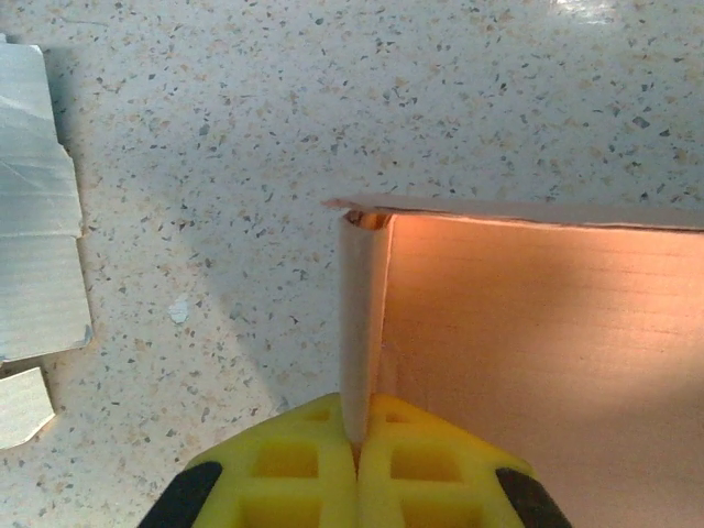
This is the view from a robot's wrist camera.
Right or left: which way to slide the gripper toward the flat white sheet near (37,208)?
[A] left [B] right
[A]

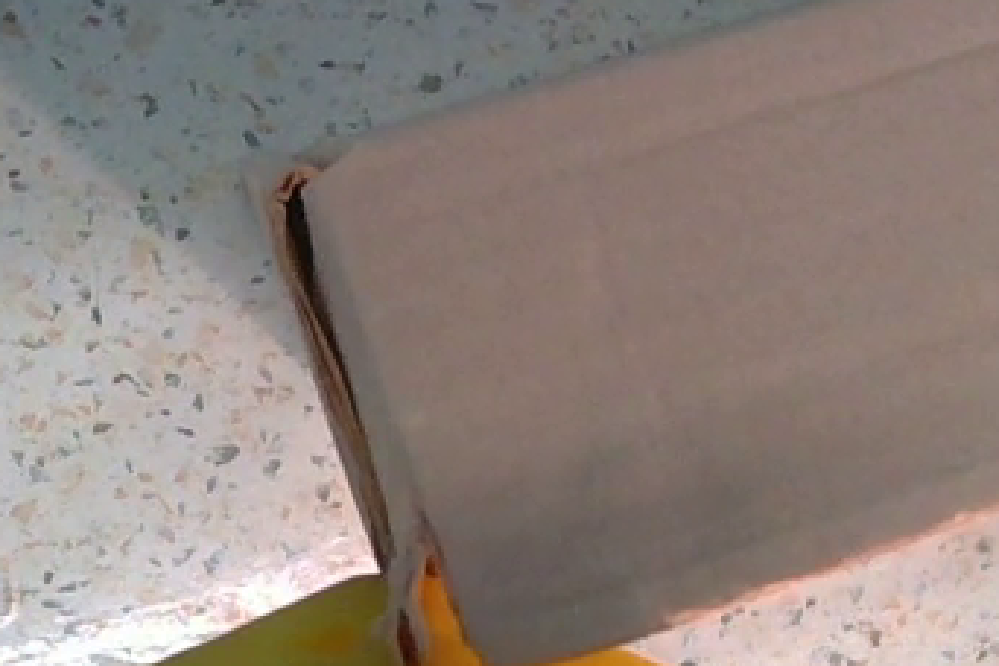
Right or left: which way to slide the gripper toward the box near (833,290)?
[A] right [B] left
[A]

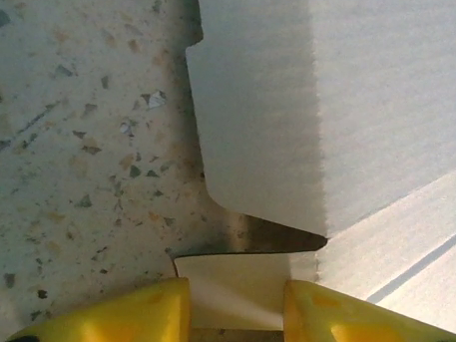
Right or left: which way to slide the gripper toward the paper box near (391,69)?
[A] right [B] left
[A]

